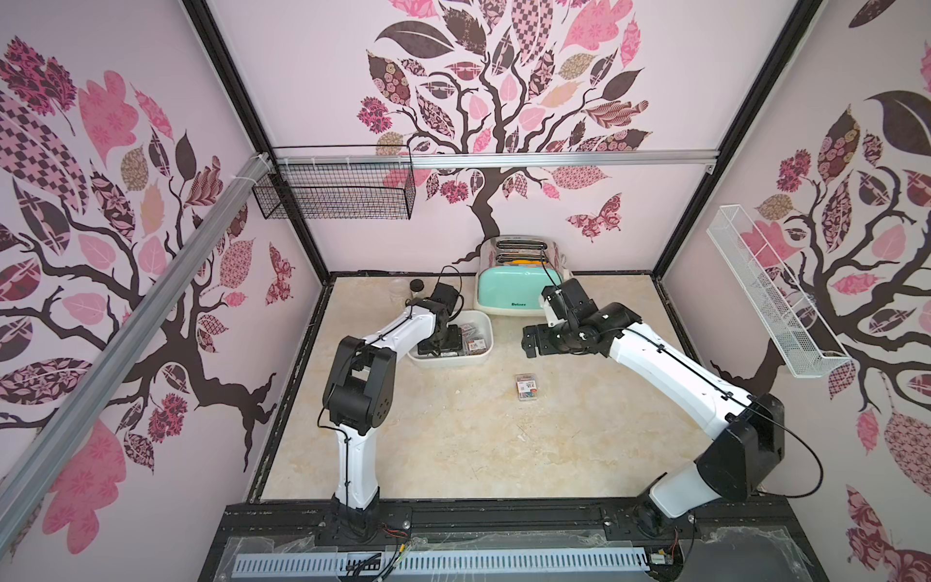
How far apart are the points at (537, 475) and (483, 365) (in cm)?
31.6
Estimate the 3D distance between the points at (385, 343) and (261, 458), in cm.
60.5
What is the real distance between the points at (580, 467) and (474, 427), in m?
0.269
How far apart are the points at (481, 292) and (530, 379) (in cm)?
28.9
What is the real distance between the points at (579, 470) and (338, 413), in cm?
57.8
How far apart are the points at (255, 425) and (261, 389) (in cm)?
9.0
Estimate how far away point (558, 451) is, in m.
0.855
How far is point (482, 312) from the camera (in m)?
1.051
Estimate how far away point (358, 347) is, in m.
0.547
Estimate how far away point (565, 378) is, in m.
0.982
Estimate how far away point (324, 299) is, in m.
1.234
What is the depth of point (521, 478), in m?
0.817
